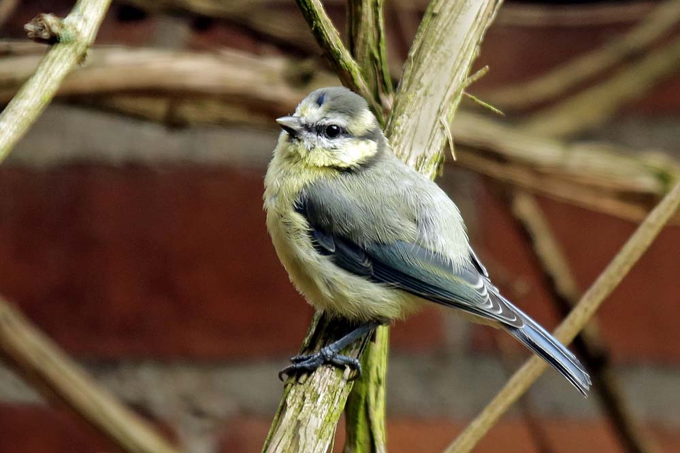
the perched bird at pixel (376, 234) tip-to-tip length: 105 mm.
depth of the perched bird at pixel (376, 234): 338 mm.
